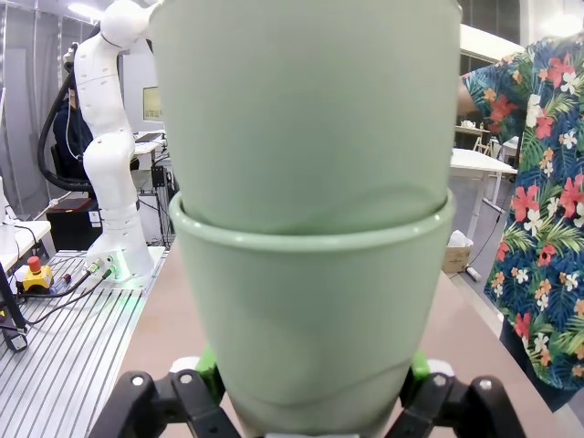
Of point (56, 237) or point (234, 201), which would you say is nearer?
point (234, 201)

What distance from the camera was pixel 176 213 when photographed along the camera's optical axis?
0.222ft

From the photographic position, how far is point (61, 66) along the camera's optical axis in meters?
3.383

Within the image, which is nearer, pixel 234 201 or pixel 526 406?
pixel 234 201

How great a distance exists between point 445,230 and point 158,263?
95.5cm

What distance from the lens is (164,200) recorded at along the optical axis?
239.4 centimetres

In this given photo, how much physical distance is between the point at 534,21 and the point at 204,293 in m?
7.313

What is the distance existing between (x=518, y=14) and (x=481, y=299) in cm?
615.2

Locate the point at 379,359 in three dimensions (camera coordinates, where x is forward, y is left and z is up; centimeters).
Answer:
(7.5, -2.2, -3.2)

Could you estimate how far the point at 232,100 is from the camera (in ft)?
0.163

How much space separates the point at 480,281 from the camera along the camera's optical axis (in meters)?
2.191

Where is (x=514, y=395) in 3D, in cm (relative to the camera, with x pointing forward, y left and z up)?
(34.5, -31.9, -23.8)

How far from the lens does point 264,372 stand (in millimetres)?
76

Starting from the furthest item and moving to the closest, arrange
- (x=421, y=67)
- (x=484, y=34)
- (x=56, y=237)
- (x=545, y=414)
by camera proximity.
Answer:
(x=484, y=34) → (x=56, y=237) → (x=545, y=414) → (x=421, y=67)

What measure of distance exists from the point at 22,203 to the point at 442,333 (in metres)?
4.411

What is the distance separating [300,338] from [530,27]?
7362mm

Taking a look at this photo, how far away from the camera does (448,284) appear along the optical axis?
0.618 meters

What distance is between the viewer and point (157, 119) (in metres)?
2.986

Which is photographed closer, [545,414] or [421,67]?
[421,67]

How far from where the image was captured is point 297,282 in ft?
0.198

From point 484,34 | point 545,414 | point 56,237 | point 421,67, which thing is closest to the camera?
point 421,67

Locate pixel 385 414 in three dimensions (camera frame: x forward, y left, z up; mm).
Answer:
(95, -32, -63)

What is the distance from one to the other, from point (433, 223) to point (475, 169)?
203.9 cm
